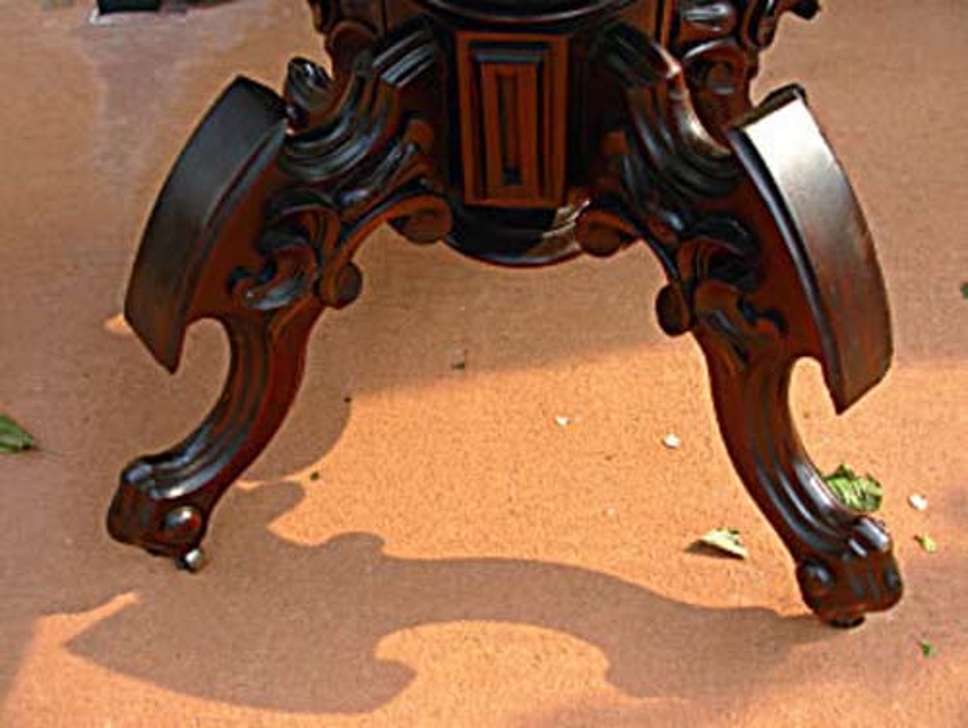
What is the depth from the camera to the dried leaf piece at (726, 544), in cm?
171.5
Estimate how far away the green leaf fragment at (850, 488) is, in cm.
173.9
